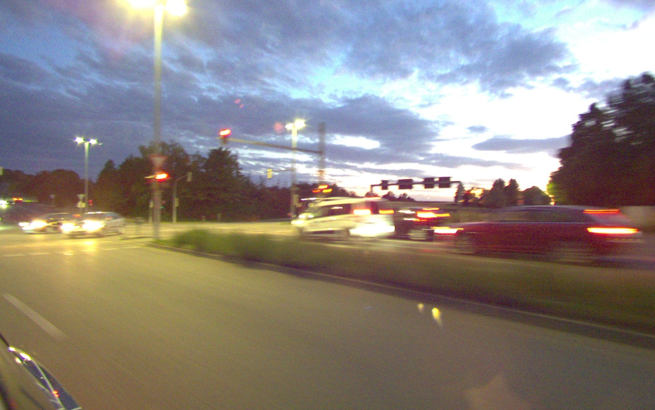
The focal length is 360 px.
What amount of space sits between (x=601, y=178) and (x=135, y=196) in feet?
220

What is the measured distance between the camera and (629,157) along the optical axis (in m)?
27.3

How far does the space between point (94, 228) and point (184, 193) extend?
40.1 meters

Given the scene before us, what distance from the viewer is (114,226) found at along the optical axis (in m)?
22.4

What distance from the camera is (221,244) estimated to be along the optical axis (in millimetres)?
10387

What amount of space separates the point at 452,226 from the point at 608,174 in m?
27.0

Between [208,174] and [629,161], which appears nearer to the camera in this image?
[629,161]

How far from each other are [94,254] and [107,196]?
59075mm

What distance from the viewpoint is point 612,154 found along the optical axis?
29662mm

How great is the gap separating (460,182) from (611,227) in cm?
6265

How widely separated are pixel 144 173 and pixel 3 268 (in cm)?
6050

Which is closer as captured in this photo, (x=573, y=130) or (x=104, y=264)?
(x=104, y=264)

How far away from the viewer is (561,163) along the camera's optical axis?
119 feet

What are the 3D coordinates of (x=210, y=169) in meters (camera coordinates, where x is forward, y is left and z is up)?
(60.75, 19.97, 5.86)

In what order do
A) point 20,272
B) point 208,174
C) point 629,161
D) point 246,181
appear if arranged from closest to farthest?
point 20,272
point 629,161
point 208,174
point 246,181

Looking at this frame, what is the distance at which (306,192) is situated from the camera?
77397 mm

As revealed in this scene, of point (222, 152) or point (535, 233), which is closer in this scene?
point (535, 233)

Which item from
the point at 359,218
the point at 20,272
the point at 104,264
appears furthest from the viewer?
the point at 359,218

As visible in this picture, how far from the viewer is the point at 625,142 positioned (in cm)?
2783

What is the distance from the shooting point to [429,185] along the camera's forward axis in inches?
2842

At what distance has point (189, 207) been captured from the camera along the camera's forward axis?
63.2m

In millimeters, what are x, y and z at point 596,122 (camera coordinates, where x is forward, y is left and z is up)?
(33692, -25505, 7636)

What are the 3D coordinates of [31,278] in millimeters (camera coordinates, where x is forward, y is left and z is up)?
(7705, 6401, -1540)
